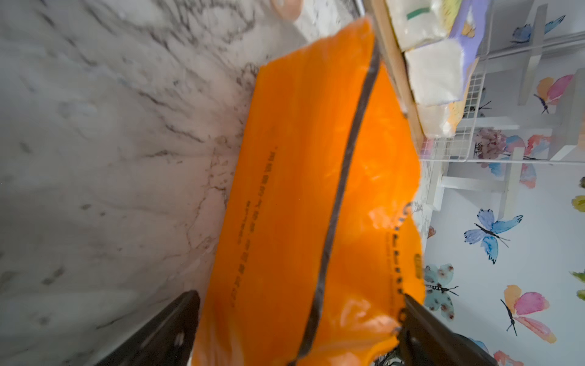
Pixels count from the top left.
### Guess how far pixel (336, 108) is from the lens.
6.8cm.

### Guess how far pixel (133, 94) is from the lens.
7.9cm.

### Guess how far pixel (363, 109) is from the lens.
6.7cm.

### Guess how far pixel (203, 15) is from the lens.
9.4cm.

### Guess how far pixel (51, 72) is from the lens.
6.4cm.

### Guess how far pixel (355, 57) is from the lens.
6.6cm.

